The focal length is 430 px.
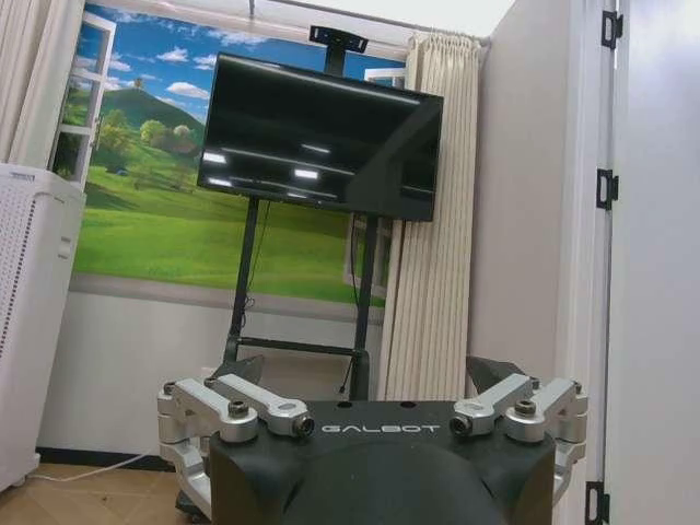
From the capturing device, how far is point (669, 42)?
1.397 m

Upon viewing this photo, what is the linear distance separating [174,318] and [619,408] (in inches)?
65.55

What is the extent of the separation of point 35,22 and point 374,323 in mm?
1924

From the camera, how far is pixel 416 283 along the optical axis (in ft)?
6.146

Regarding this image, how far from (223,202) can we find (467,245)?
1.112 m

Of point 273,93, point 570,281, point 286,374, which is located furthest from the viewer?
point 286,374

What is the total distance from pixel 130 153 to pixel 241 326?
3.056 ft

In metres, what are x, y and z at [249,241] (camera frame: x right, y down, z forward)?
(-0.396, -0.108, 1.792)

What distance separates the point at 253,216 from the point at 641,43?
1.507m

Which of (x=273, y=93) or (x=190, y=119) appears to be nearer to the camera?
(x=273, y=93)

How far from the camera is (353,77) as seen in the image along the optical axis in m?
2.090

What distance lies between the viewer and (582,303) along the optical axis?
1268 millimetres

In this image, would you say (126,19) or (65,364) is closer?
(65,364)

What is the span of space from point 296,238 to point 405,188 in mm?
536

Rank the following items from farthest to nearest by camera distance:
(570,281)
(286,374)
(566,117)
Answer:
(286,374)
(566,117)
(570,281)

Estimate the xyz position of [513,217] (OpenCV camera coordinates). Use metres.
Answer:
(0.658, -0.195, 1.666)

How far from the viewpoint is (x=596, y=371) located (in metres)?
1.246

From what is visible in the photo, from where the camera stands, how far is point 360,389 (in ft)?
5.544

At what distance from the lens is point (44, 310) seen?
1426mm

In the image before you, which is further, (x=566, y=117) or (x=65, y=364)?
(x=65, y=364)

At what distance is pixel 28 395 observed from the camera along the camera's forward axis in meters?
1.407

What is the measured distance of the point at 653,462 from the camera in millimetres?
1222

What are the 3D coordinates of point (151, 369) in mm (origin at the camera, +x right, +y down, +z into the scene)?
(-824, 435, 1819)
